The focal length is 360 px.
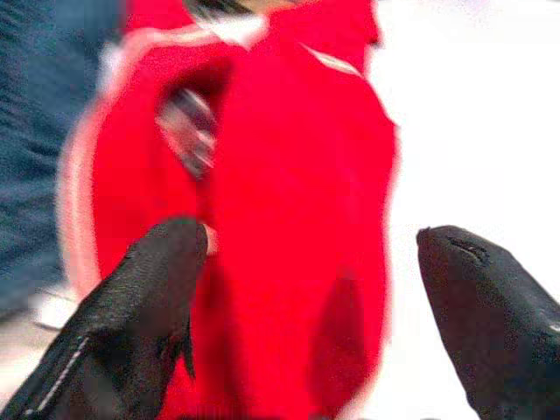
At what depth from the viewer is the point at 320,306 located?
0.404 ft

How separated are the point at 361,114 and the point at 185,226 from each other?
0.590 ft

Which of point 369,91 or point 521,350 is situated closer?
point 521,350

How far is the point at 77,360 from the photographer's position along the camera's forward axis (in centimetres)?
5.5

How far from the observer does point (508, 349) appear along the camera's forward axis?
63mm

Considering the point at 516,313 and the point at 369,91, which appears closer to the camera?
the point at 516,313

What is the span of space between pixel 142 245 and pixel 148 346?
2.1 centimetres

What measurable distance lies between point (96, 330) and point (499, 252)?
79 millimetres

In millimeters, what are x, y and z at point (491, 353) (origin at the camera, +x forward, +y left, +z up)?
(67, -40, -28)

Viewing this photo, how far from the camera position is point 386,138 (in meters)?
0.237

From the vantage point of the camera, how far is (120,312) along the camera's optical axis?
0.197 ft

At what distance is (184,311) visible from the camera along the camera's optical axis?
8.6 cm

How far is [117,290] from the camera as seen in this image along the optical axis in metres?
0.063

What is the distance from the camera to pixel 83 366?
5.5 centimetres

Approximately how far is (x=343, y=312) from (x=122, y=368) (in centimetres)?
7.9

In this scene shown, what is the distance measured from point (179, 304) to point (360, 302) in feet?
0.220

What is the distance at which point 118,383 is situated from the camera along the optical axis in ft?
0.198

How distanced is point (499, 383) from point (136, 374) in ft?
0.219

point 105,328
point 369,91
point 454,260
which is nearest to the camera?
point 105,328

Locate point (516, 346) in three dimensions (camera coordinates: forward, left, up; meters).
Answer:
(0.061, -0.040, -0.024)

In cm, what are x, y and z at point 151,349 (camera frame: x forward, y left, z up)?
(6.7, 2.5, -2.7)

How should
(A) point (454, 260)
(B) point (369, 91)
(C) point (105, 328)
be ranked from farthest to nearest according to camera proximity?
(B) point (369, 91)
(A) point (454, 260)
(C) point (105, 328)
